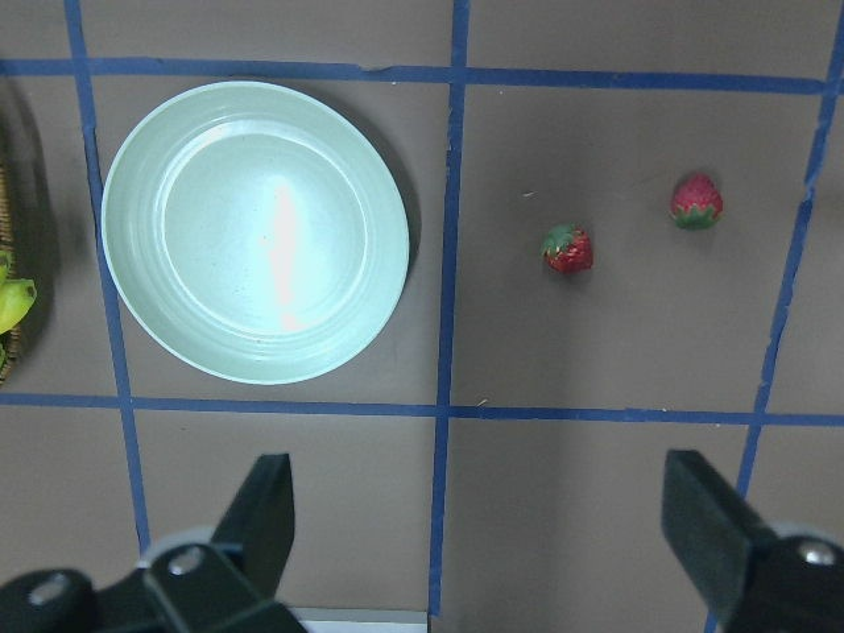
Input: If the frame stays fixed, which way must the picture move to put the plate near (256,220) in the centre, left or right?
Output: right
Input: Drag the plate near (256,220) horizontally toward the nearest side edge of the frame. Which of its sides is at the front, right or left?
Output: left
Input: Would a person facing the camera need to reach to their right to get the strawberry near (567,247)?
Output: no
Input: Suppose the lens faces south horizontally: is the strawberry near (567,247) more to the east or west of the image centre?
Output: west
